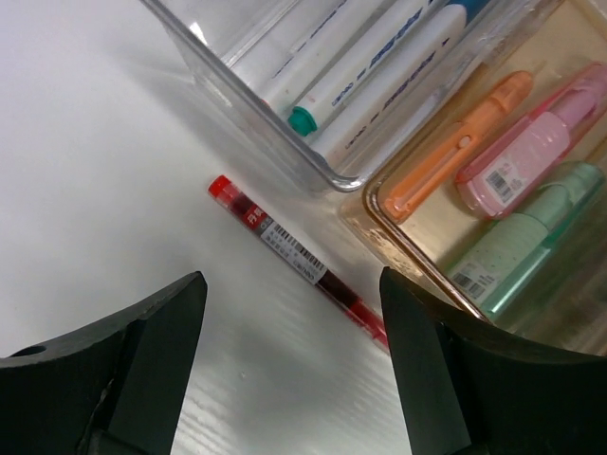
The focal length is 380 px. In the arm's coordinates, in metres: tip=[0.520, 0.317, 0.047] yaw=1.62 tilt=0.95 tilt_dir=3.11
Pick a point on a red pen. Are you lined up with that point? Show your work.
Red pen: at (226, 193)
Going straight down, the gripper lands at: (290, 277)
Error right in the image: about -0.026 m
Error up in the image: about 0.034 m
Image right, in the arm's axes = (cos(yaw), sin(yaw)) = (cos(1.62), sin(1.62)) = (-0.049, 0.999)
Image up, in the arm's axes = (-sin(yaw), cos(yaw)) = (-0.999, -0.049)
Move = error right * image right + error up * image up = -0.026 * (-0.049, 0.999) + 0.034 * (-0.999, -0.049) = (-0.033, -0.028) m
New position = tip + move = (0.520, 0.317) + (-0.033, -0.028) = (0.487, 0.289) m
Length of the move = sqrt((-0.033)^2 + (-0.028)^2) = 0.043 m
Lined up (within 0.02 m)? 0.043 >= 0.02, so no
